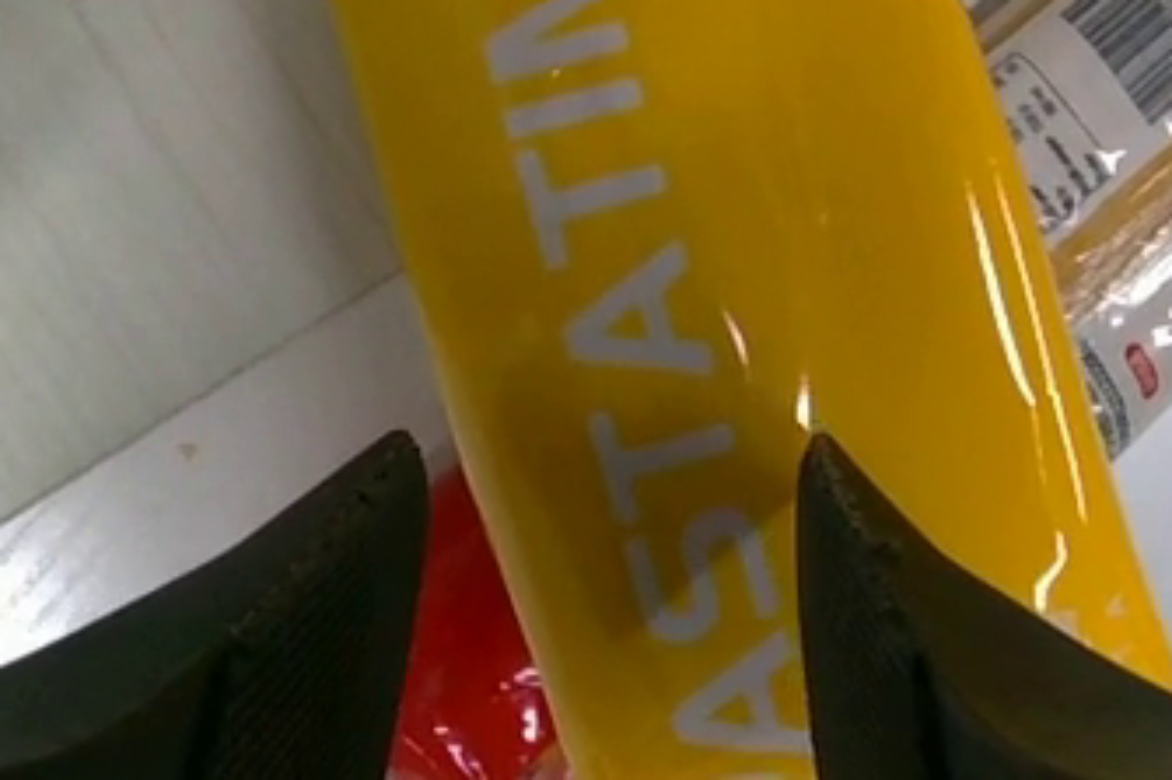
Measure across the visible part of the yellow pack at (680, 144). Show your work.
Physical size ~ 6.9 cm
Endpoints: (396, 217), (979, 69)
Size in the image = sqrt((979 - 396)**2 + (217 - 69)**2) = 601 px
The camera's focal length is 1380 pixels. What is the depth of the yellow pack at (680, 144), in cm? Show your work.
Depth = focal length * physical size / size in the image = 1380 * 6.9 / 601 = 15.8 cm
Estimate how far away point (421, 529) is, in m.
0.148
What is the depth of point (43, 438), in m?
0.156
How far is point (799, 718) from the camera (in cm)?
15.8
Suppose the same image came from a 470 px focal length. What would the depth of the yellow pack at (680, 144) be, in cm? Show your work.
Depth = focal length * physical size / size in the image = 470 * 6.9 / 601 = 5.4 cm
